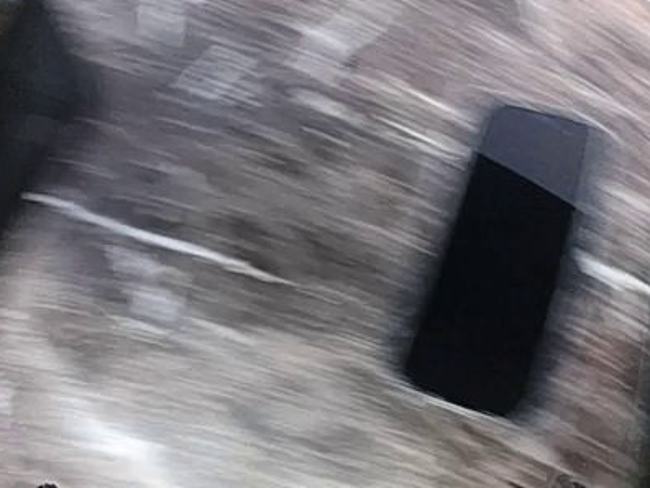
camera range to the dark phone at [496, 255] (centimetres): 24.4
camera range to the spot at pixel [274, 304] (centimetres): 26.9
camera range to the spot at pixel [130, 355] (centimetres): 27.7
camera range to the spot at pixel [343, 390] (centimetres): 24.8
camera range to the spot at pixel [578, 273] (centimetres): 23.9
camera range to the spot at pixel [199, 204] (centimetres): 29.8
